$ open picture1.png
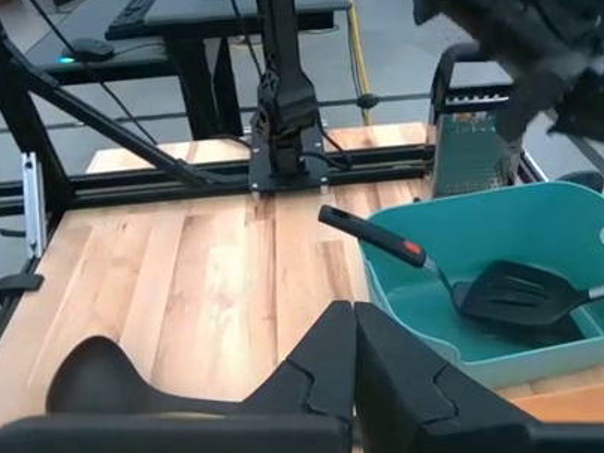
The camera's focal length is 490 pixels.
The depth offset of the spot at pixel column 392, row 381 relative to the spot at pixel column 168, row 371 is -46.1 centimeters.
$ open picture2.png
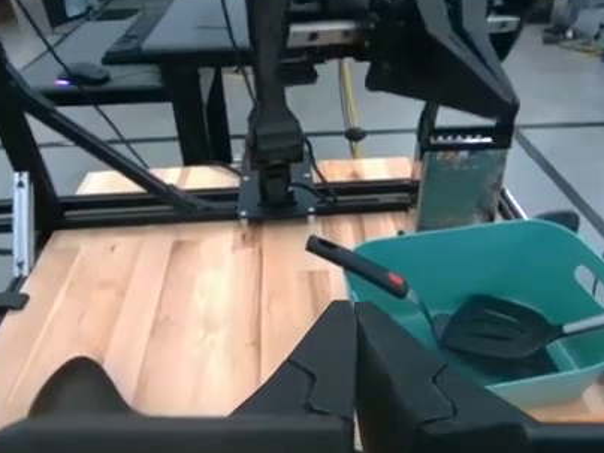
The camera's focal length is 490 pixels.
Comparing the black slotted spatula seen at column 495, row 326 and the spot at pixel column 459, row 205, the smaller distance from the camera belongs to the black slotted spatula seen at column 495, row 326.
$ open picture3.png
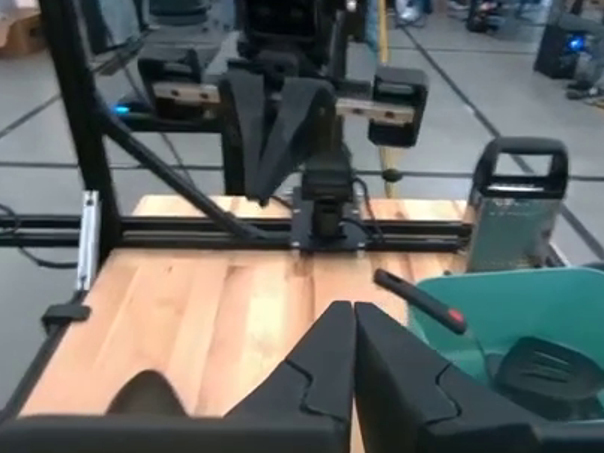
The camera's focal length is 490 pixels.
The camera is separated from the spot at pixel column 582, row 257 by 233.8 centimeters.
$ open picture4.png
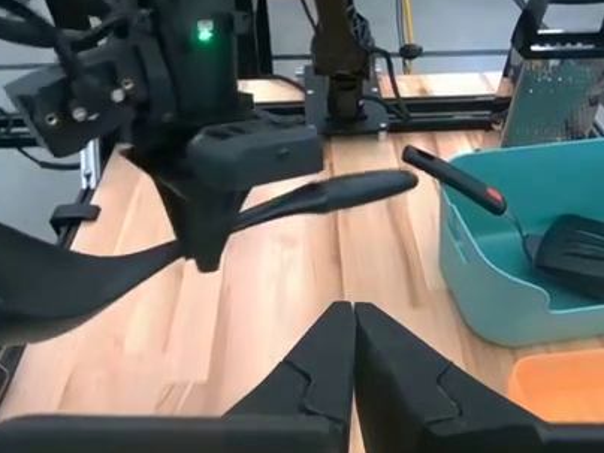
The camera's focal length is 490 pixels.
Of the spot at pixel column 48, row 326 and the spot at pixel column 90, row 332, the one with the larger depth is the spot at pixel column 90, row 332.
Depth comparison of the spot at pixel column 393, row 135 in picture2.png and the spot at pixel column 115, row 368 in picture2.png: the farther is the spot at pixel column 393, row 135 in picture2.png.
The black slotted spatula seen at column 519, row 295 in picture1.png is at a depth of 50.6 centimeters.
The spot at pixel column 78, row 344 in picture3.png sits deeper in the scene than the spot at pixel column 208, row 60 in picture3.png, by 30.0 centimeters.
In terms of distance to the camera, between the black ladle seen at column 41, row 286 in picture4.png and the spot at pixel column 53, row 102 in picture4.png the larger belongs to the black ladle seen at column 41, row 286 in picture4.png.
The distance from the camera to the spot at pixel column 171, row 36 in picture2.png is 116.1 centimeters.
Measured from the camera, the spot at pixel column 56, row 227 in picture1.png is 74.9 centimeters away.
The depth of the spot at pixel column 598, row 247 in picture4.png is 50.1 centimeters.
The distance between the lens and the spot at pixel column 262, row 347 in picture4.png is 49.2 centimeters.
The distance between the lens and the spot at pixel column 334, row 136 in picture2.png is 303.9 centimeters.
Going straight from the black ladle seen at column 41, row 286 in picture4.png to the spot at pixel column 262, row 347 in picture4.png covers 27.0 centimeters.
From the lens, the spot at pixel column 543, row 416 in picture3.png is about 50.9 centimeters away.
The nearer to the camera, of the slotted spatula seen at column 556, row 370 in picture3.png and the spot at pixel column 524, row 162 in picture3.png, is the slotted spatula seen at column 556, row 370 in picture3.png.
